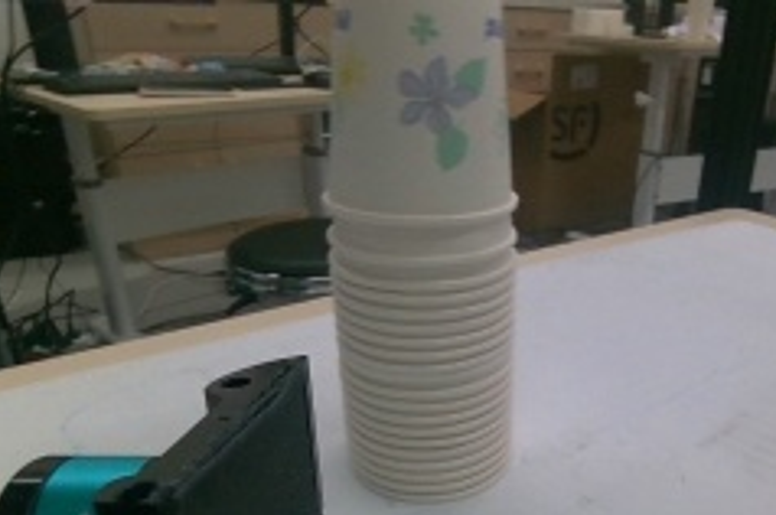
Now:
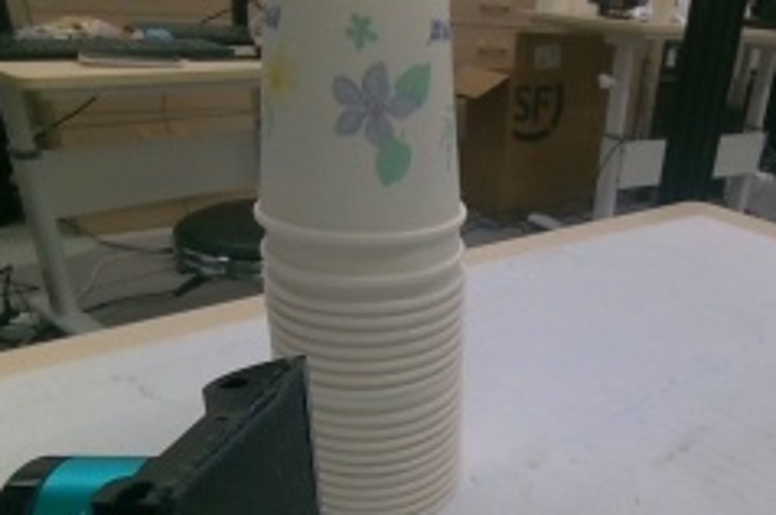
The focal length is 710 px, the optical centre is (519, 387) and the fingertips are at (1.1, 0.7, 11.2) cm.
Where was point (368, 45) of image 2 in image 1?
[430, 41]
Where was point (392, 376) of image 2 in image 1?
[448, 353]
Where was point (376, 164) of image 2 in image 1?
[436, 151]
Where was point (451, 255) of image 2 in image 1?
[503, 240]
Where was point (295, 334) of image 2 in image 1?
[360, 313]
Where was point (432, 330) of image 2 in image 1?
[486, 309]
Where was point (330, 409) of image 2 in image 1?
[388, 384]
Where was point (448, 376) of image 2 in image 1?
[500, 355]
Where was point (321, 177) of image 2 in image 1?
[385, 164]
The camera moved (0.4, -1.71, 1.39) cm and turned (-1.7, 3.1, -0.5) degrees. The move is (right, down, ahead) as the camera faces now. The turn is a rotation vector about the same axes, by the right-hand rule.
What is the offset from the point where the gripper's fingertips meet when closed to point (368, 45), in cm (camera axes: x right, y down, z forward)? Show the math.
In image 1: (430, 41)
Lens distortion: small
Corrected for the turn = (430, 41) rotated by (1.7, -3.1, 0.5) degrees = (392, 11)
Disparity in y = 11 - 45 = -34 px
Pixels from centre = 11 - 387 = -376 px
Depth = (focal length * move down - pixels from centre * move ahead) / disparity = (710 * (-1.71) - (-376) * 1.39) / (-34) = (-1214.1 - (-522.64)) / (-34) = -691.46 / (-34) = 20.3 cm
Right of the camera = (x - centre x) * depth / focal length = (368 - 519) * 20.3 / 710 = -4.3 cm
Down from the camera = (y - centre y) * depth / focal length = (45 - 387) * 20.3 / 710 = -9.8 cm
From the fingertips = (right, down, depth) - fingertips = (-4.3, -9.8, 20.3) - (1.1, 0.7, 11.2) = (-5.4, -10.5, 9.1) cm
Between the fingers? no
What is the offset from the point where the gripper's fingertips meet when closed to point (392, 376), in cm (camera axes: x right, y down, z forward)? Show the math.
In image 1: (448, 353)
Lens distortion: small
Corrected for the turn = (448, 353) rotated by (1.7, -3.1, 0.5) degrees = (409, 331)
Disparity in y = 331 - 376 = -45 px
Pixels from centre = 331 - 387 = -56 px
Depth = (focal length * move down - pixels from centre * move ahead) / disparity = (710 * (-1.71) - (-56) * 1.39) / (-45) = (-1214.1 - (-77.84)) / (-45) = -1136.26 / (-45) = 25.3 cm
Right of the camera = (x - centre x) * depth / focal length = (392 - 519) * 25.3 / 710 = -4.5 cm
Down from the camera = (y - centre y) * depth / focal length = (376 - 387) * 25.3 / 710 = -0.4 cm
From the fingertips = (right, down, depth) - fingertips = (-4.5, -0.4, 25.3) - (1.1, 0.7, 11.2) = (-5.6, -1.1, 14.1) cm
Between the fingers? no
